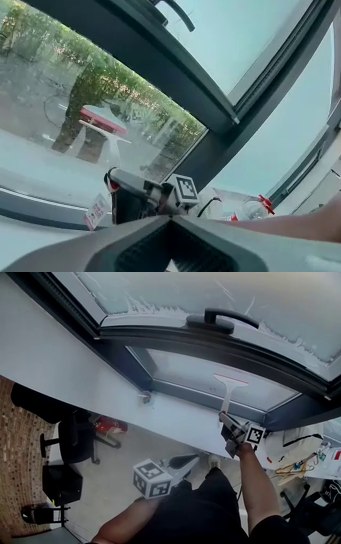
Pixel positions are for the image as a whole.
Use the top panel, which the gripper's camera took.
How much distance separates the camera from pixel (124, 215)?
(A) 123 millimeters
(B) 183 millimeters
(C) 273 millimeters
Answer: (C)
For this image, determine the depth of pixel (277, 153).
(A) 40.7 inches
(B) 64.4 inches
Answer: (A)
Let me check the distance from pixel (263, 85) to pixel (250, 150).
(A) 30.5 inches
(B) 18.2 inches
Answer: (B)
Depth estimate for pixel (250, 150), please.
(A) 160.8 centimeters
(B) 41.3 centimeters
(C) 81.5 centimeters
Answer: (C)
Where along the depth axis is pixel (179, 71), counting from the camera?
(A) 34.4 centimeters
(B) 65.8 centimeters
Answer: (A)
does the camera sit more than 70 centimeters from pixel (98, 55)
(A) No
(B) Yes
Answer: (A)
